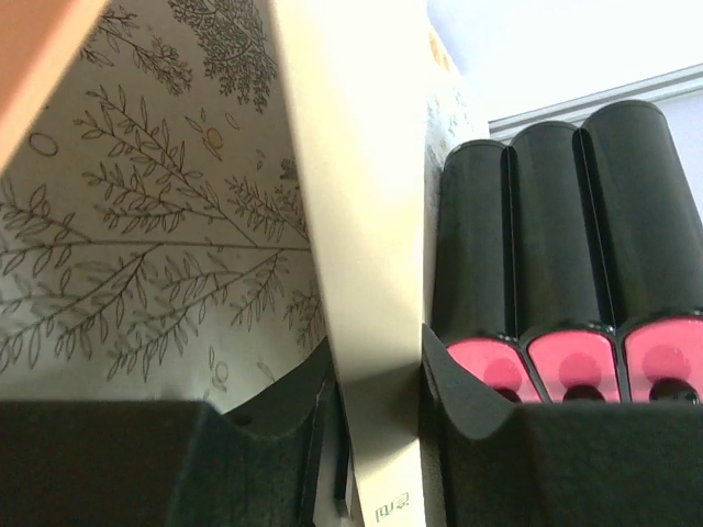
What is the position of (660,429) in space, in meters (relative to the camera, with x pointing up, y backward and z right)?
(-0.012, -0.031, 0.022)

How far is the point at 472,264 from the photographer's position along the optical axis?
1.096ft

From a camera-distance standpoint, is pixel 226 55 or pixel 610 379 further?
pixel 610 379

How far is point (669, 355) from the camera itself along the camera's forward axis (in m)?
0.28

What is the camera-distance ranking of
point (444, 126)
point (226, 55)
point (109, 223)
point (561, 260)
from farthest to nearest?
1. point (444, 126)
2. point (561, 260)
3. point (226, 55)
4. point (109, 223)

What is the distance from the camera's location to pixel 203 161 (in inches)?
6.67

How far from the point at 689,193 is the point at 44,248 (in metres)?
0.35

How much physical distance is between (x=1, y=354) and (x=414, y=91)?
0.10 m

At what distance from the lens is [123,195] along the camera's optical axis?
0.14m

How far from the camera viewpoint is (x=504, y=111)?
71.0 centimetres

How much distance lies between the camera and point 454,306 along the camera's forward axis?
0.32m

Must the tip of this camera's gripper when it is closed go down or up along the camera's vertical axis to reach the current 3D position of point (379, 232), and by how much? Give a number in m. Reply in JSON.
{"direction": "up", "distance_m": 0.026}

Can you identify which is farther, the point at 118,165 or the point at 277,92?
the point at 277,92

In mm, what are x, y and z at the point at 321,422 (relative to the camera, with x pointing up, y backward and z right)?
(-24, -71, -4)

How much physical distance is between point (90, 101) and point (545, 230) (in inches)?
11.00

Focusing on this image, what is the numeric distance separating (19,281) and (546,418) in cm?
11.9

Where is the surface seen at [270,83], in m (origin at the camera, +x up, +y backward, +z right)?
(0.080, -0.214, -0.035)

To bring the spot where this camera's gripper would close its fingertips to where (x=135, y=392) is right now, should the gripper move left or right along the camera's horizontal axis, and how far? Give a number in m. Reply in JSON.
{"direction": "left", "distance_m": 0.068}

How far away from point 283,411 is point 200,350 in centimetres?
8.4

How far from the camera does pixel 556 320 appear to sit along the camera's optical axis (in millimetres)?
279

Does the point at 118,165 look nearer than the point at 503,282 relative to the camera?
Yes

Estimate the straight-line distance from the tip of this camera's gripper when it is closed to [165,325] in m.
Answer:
0.07

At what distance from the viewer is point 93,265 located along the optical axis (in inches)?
5.05

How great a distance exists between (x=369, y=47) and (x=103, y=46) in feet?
0.37

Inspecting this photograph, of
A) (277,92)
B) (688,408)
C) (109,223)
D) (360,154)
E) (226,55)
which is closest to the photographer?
(688,408)

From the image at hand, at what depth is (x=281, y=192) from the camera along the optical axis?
207 millimetres

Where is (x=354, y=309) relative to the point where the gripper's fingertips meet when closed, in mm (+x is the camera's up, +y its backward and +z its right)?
(12, 58, -10)
